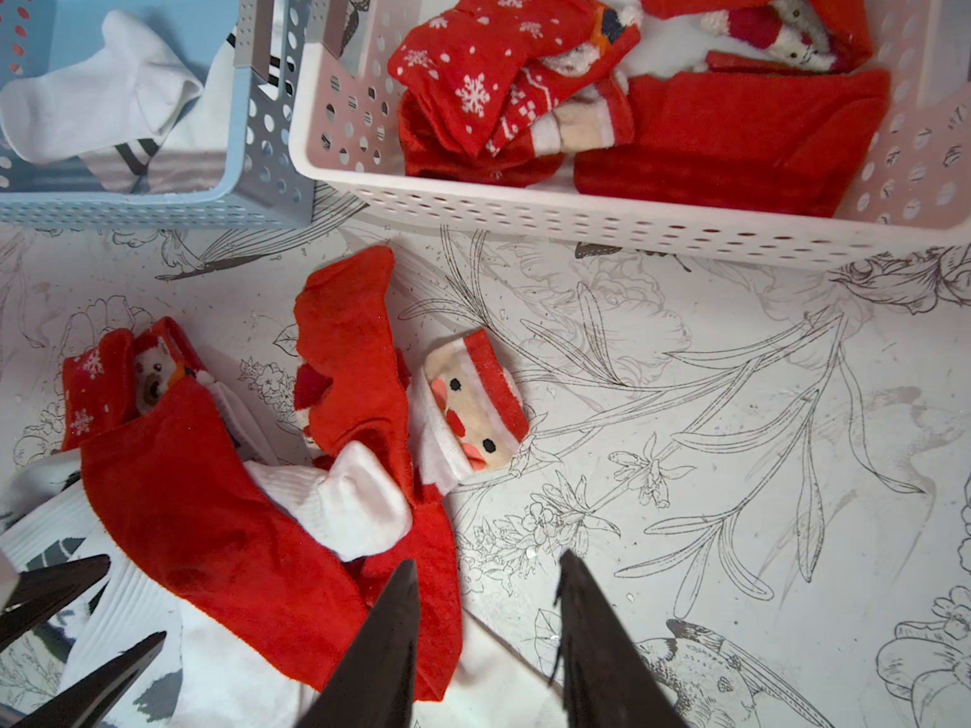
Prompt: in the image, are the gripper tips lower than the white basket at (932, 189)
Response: Yep.

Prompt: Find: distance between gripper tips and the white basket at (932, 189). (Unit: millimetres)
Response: The white basket at (932, 189) is 223 mm away.

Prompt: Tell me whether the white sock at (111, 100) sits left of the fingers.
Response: yep

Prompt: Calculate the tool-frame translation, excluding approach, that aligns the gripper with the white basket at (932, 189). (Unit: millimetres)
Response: To center the white basket at (932, 189) on the tool axis, the gripper moves 179 mm to the right and 63 mm up.

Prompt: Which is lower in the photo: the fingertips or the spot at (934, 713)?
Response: In the photo, the spot at (934, 713) appears lower than the fingertips.

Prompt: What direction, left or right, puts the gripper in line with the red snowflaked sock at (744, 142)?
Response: Right for the red snowflaked sock at (744, 142).

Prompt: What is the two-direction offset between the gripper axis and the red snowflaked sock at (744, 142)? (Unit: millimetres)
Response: The gripper should go 133 mm to the right and 76 mm up.

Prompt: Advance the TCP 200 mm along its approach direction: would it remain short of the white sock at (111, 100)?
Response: yep

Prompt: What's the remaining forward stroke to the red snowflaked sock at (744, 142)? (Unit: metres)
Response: 0.181 m more.

